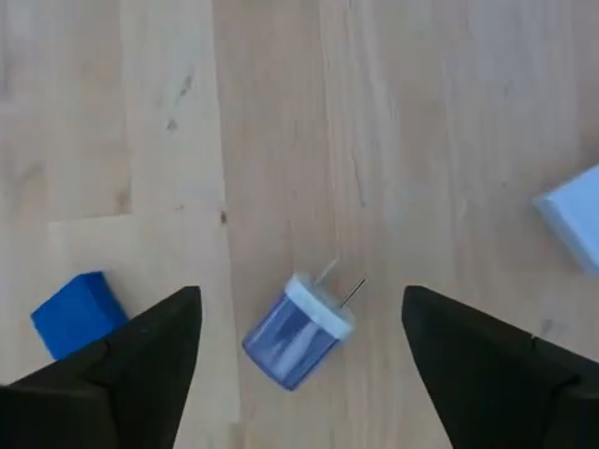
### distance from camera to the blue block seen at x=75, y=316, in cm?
16.7 centimetres.

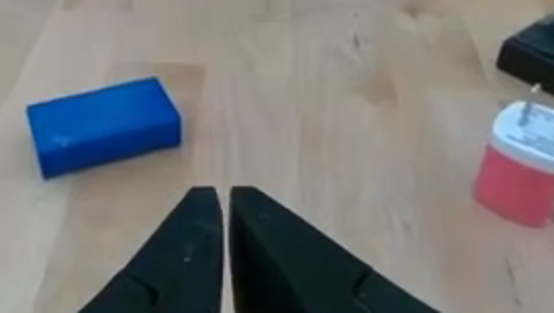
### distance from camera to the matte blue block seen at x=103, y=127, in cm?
27.1 centimetres.

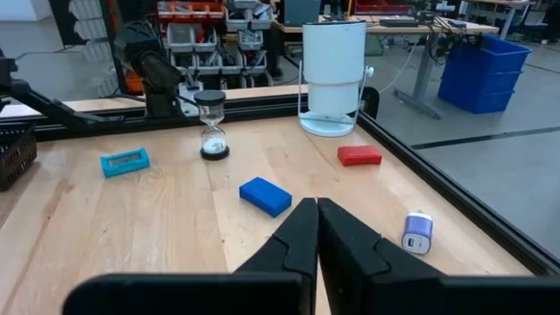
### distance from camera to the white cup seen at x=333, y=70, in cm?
51.1 centimetres.

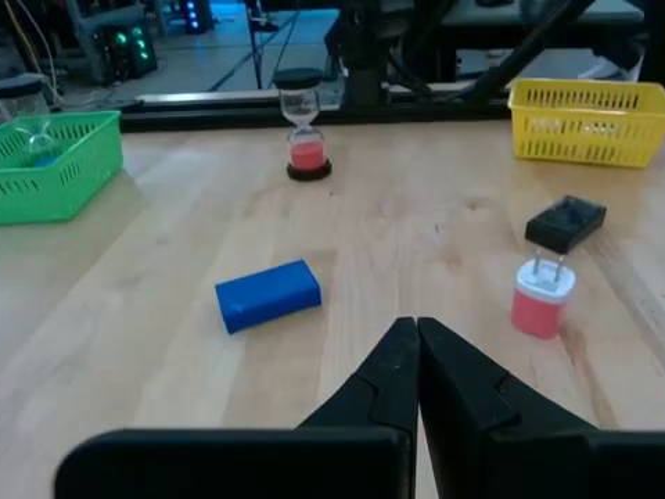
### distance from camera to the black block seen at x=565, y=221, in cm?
32.2 centimetres.

